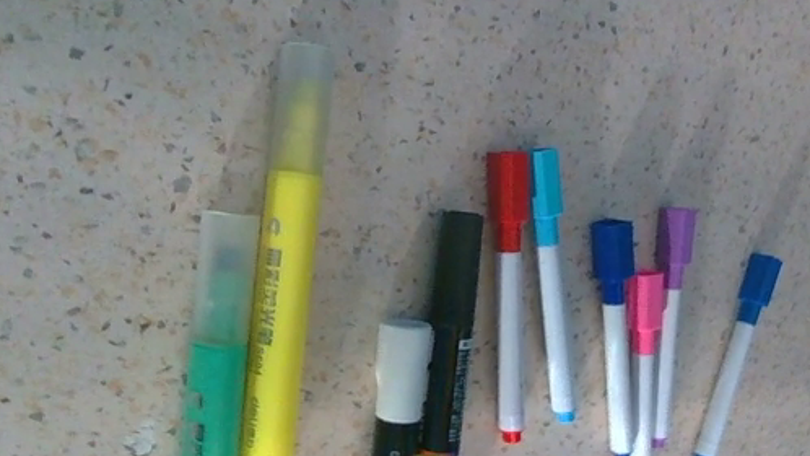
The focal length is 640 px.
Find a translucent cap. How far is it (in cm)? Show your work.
Pixel: (226, 236)
Endpoints: (219, 344), (230, 214)
Size in pixels = √((230 - 219)² + (344 - 214)²) = 130 px
Actual size ≈ 3.5 cm
Depth = focal length · actual size / size in pixels = 640 · 3.5 / 130 = 17.2 cm
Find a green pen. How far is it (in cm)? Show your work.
Pixel: (212, 404)
Endpoints: (184, 402), (241, 408)
Size in pixels = √((241 - 184)² + (408 - 402)²) = 57 px
Actual size ≈ 1.5 cm
Depth = focal length · actual size / size in pixels = 640 · 1.5 / 57 = 16.8 cm
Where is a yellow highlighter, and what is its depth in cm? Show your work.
Pixel: (298, 116)
Endpoints: (256, 275), (311, 280)
Size in pixels = √((311 - 256)² + (280 - 275)²) = 55 px
Actual size ≈ 1.5 cm
Depth = focal length · actual size / size in pixels = 640 · 1.5 / 55 = 17.5 cm
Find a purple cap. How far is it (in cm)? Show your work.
Pixel: (674, 236)
Endpoints: (668, 288), (678, 208)
Size in pixels = √((678 - 668)² + (288 - 208)²) = 81 px
Actual size ≈ 3.5 cm
Depth = focal length · actual size / size in pixels = 640 · 3.5 / 81 = 27.7 cm
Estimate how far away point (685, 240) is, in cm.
26.8
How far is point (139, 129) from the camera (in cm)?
16.3
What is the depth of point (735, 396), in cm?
32.4
